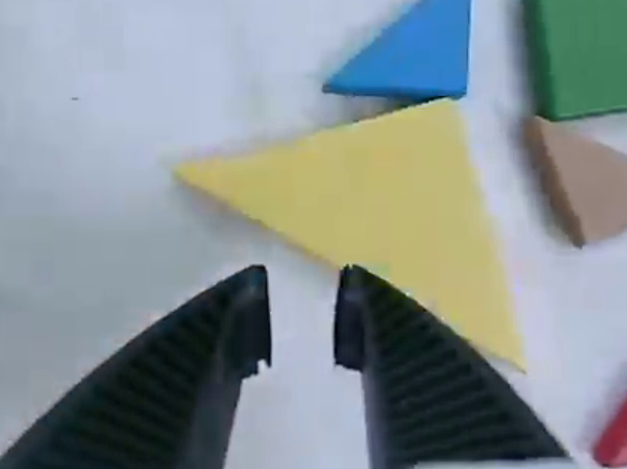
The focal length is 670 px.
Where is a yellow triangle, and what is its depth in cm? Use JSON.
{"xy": [377, 200], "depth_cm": 15.7}
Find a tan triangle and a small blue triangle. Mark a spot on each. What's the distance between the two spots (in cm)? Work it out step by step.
Tan triangle: pixel (602, 191), depth ~ 15.8 cm
Small blue triangle: pixel (422, 42), depth ~ 15.8 cm
Gap across the image ~ 5.4 cm
Depth gap = 15.8 - 15.8 = 0.0 cm
Total distance = sqrt(gap across the image**2 + depth gap**2) = sqrt(5.4**2 + 0.0**2) = 5.4 cm
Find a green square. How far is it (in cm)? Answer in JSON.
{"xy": [608, 36], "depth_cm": 15.8}
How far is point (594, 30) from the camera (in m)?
0.158
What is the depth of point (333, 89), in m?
0.159
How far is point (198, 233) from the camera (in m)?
0.165
